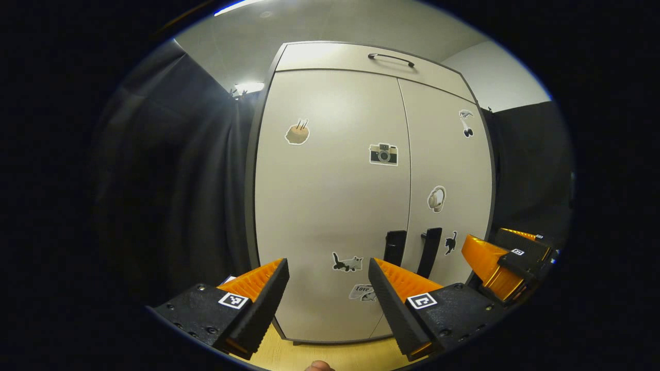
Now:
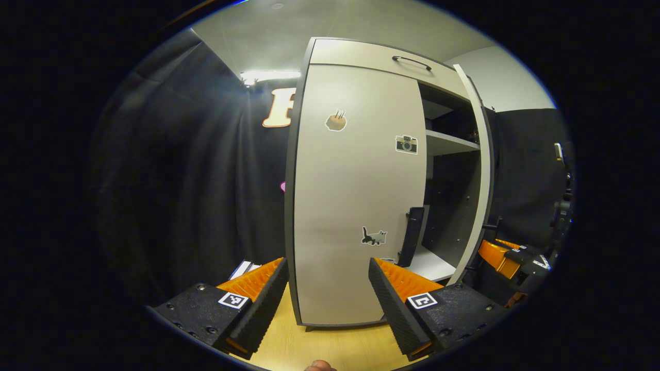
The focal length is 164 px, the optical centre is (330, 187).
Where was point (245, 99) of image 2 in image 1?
[233, 111]
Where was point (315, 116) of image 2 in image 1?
[276, 128]
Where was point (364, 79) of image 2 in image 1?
[335, 81]
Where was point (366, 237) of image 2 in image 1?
[338, 263]
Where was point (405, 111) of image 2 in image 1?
[382, 115]
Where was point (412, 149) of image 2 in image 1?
[391, 160]
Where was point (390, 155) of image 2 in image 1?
[363, 168]
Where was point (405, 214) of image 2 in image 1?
[384, 237]
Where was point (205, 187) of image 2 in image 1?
[194, 200]
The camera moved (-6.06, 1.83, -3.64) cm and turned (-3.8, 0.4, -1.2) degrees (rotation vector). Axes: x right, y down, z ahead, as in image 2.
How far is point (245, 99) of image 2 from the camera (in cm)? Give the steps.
Same point in image 1: (233, 111)
Lens distortion: too large to triangulate
Depth: about 80.7 cm
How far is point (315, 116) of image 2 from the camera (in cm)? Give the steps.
Same point in image 1: (276, 128)
Lens distortion: too large to triangulate
Depth: about 27.6 cm
